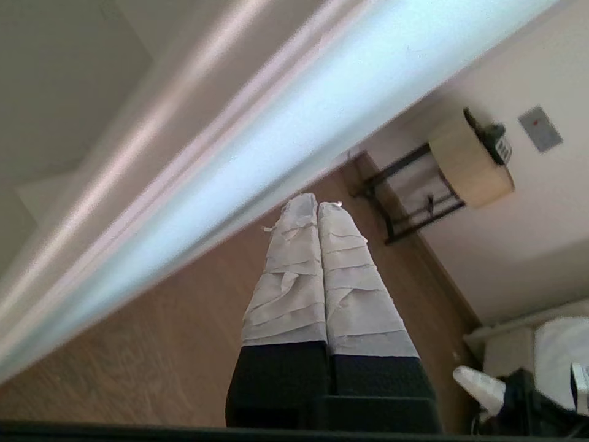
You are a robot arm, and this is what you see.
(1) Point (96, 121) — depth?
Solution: 43.5 cm
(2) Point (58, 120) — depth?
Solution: 40.2 cm
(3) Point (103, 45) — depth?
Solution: 50.9 cm
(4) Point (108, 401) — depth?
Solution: 80.0 cm
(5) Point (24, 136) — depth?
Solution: 36.6 cm
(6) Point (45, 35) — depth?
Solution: 45.1 cm
